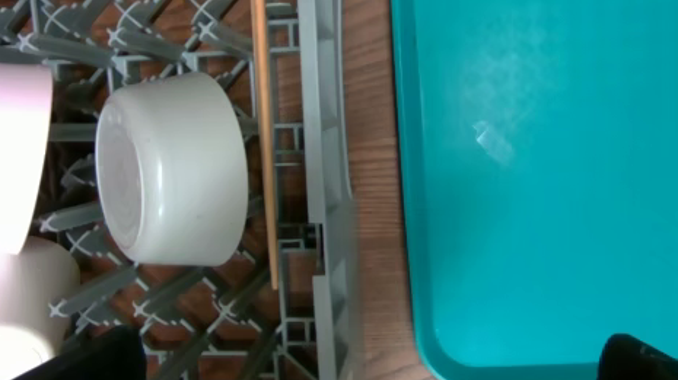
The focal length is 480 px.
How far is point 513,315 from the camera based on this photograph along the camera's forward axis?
0.35m

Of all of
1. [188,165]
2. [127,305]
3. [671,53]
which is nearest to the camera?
[188,165]

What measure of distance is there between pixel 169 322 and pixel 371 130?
203 millimetres

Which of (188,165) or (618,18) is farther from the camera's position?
(618,18)

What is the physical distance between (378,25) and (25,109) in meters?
0.22

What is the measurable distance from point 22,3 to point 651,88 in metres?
0.45

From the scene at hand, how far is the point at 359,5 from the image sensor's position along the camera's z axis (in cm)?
33.6

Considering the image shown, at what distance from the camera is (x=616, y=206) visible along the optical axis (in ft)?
1.07

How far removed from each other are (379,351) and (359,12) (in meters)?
0.26

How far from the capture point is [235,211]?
257 millimetres

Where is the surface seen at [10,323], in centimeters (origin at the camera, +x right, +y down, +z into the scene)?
(-18.2, 7.4, 27.5)

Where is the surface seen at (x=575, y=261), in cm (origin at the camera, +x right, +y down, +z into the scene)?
(17.4, 5.3, 33.6)

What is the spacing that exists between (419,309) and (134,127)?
0.23m

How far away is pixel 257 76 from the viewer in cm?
31.8

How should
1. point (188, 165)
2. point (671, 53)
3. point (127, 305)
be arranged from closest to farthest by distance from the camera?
point (188, 165), point (671, 53), point (127, 305)

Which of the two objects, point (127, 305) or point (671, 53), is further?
point (127, 305)

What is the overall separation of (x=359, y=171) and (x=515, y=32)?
0.484ft

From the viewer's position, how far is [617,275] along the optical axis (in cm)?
33.3

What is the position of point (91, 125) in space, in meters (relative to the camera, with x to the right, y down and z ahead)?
(-0.170, -0.044, 0.337)

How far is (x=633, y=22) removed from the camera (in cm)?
31.0

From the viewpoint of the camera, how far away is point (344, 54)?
0.34 metres

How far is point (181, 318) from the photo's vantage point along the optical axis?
36.5cm
